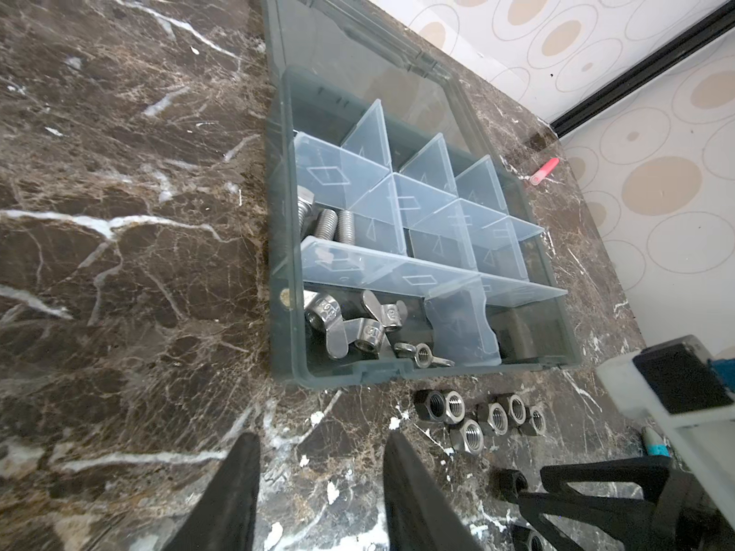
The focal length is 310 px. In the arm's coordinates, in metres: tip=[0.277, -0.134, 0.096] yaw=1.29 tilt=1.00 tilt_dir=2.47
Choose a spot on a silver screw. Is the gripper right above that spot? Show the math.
Silver screw: pixel (326, 226)
Spot straight below the gripper: (232, 442)
Offset right in the picture ≈ 0.049 m
Offset up in the picture ≈ 0.130 m
Picture right, in the arm's axes = (cos(yaw), sin(yaw)) = (cos(1.29), sin(1.29)) = (0.277, 0.961)
Picture up, in the arm's axes = (-sin(yaw), cos(yaw)) = (-0.961, 0.277)
Move = offset right * picture right + offset up * picture up = 0.049 * (0.277, 0.961) + 0.130 * (-0.961, 0.277) = (-0.111, 0.083) m
Goal = tip + move = (0.277, -0.134) + (-0.111, 0.083) = (0.166, -0.051) m
Distance to move = sqrt((-0.111)^2 + 0.083^2) = 0.139 m
Lined up (within 0.02 m)? 0.139 >= 0.02, so no
